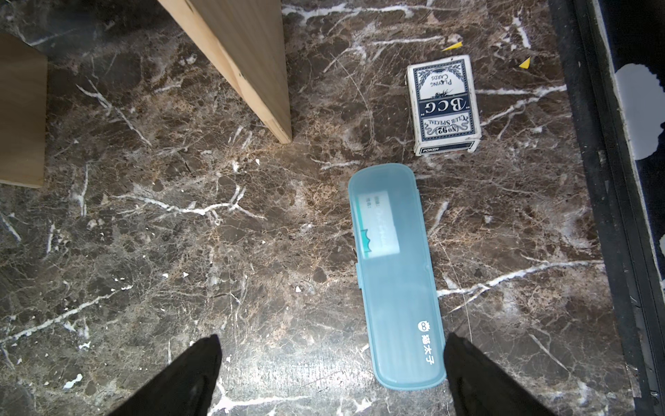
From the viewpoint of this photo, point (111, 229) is 32 centimeters away.
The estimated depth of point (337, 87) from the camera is 29 centimeters.
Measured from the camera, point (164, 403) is 6 centimeters away.
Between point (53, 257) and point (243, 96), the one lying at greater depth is point (53, 257).
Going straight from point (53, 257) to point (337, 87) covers 45 centimeters.
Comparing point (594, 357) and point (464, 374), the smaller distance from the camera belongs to point (464, 374).
